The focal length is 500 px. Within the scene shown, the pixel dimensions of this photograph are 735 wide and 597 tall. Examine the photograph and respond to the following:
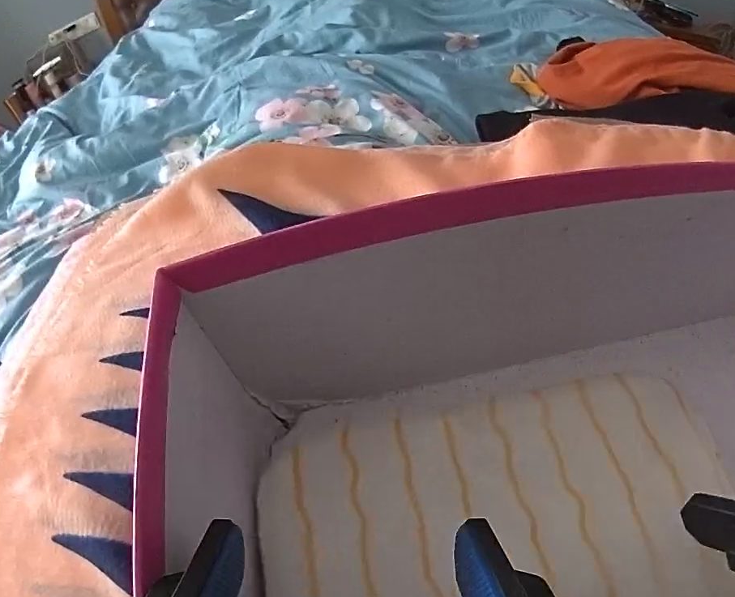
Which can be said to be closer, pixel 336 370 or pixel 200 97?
pixel 336 370

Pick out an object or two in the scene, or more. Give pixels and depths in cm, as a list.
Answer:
- pink-rimmed box [494, 202]: 15.1 cm
- orange patterned blanket [89, 352]: 28.3 cm
- blue floral quilt [267, 44]: 86.2 cm

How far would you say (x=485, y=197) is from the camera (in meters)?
0.149

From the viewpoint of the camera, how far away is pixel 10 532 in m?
0.204

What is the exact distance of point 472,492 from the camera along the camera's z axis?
16.9 centimetres

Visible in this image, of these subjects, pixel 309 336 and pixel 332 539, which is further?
pixel 309 336

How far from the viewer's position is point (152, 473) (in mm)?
107

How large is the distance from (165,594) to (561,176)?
0.508 feet

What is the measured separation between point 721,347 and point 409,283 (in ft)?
0.572

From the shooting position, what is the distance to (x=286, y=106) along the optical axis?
24.95 inches

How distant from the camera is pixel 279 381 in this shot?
0.638ft

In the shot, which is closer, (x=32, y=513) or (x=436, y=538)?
(x=436, y=538)

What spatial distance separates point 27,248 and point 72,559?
0.648 m

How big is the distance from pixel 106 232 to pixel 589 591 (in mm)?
440

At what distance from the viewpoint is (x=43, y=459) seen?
0.764ft

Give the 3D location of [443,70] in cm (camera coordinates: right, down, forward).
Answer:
(11.8, -36.3, 72.3)

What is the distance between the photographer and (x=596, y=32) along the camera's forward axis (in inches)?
30.56

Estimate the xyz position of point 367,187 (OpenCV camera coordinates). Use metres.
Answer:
(0.000, -0.080, 0.351)
